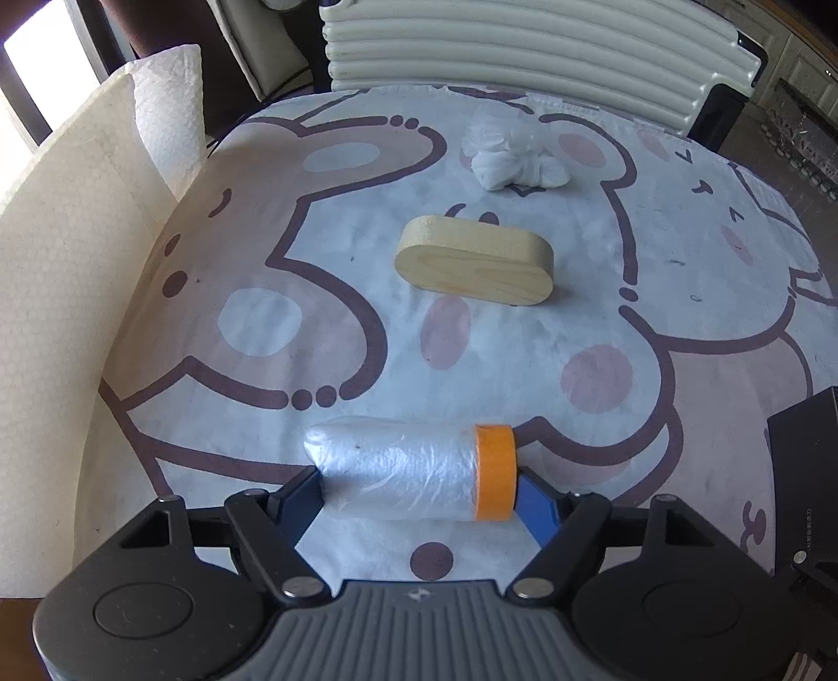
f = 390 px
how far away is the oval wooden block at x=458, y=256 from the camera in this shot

~202 millimeters.

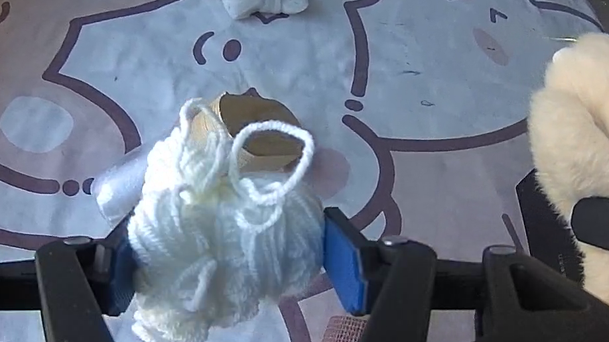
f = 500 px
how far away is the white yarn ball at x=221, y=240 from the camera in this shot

~122 millimeters.

